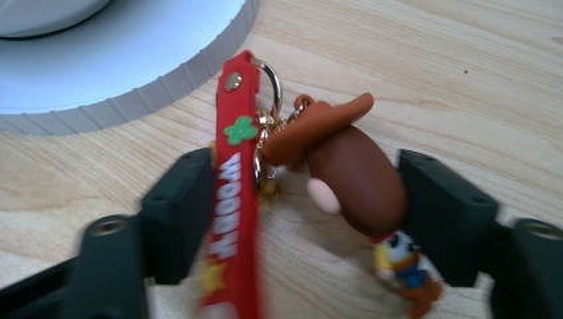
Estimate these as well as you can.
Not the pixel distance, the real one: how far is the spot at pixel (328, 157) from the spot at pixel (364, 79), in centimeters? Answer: Estimated: 6.6 cm.
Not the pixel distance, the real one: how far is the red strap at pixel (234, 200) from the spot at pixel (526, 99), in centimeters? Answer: Estimated: 13.4 cm.
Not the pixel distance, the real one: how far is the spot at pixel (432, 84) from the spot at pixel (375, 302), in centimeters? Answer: Estimated: 9.5 cm.
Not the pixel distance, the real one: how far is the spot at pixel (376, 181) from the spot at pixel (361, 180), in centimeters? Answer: Estimated: 0.4 cm.
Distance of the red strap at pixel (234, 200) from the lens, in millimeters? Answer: Around 83 mm.
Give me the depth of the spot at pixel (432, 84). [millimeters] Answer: It's roughly 128 mm from the lens.
